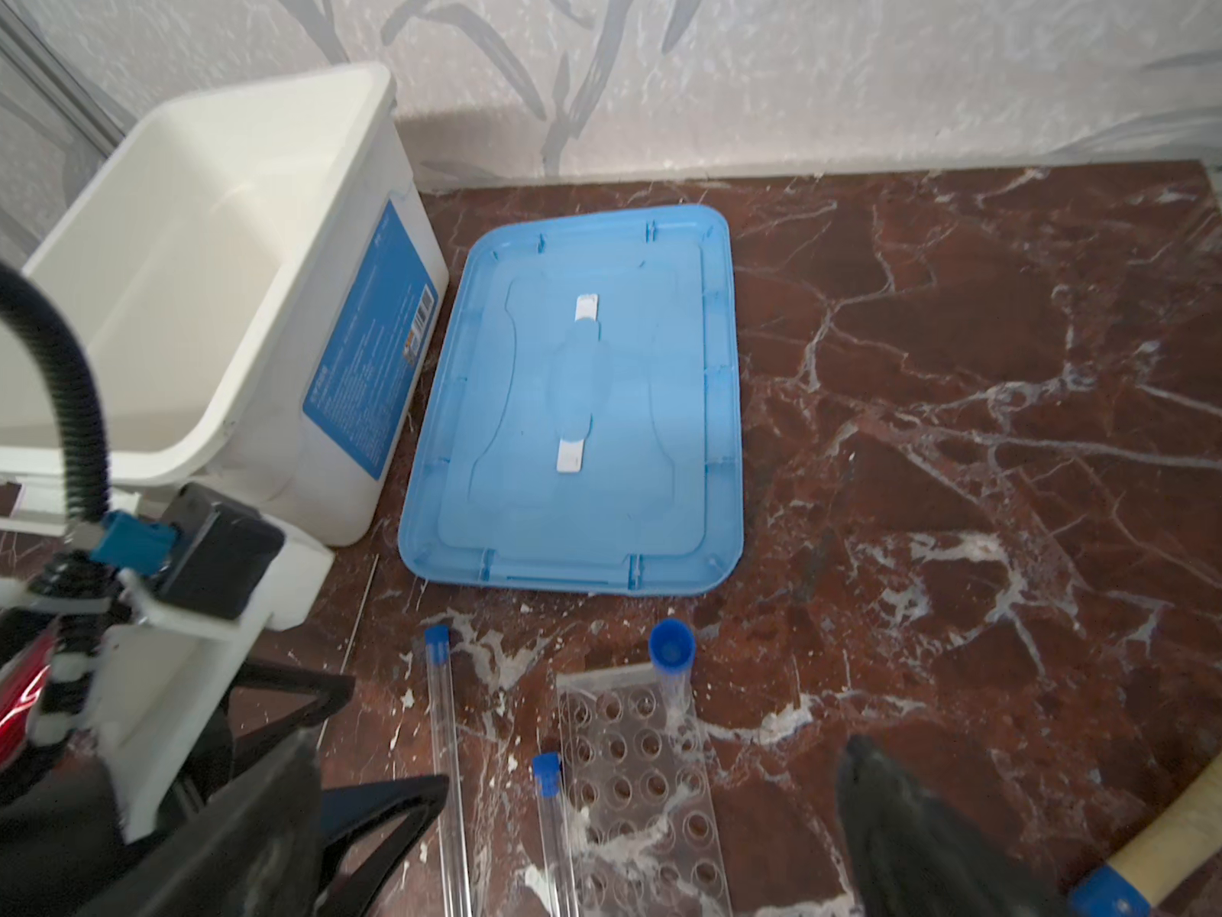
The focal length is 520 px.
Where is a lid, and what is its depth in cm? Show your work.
Pixel: (577, 469)
Edge pixels: (428, 404), (738, 399)
Apparent size = √((738 − 428)² + (404 − 399)²) = 310 px
Real size ≈ 25.1 cm
Distance = focal length × real size / apparent size = 520 × 25.1 / 310 = 42.1 cm
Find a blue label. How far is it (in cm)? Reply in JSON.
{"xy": [357, 390], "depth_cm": 37.6}
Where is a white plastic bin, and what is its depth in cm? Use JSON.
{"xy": [240, 269], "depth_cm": 49.9}
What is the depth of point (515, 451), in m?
0.41
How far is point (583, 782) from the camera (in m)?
0.30
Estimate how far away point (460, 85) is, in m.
0.54
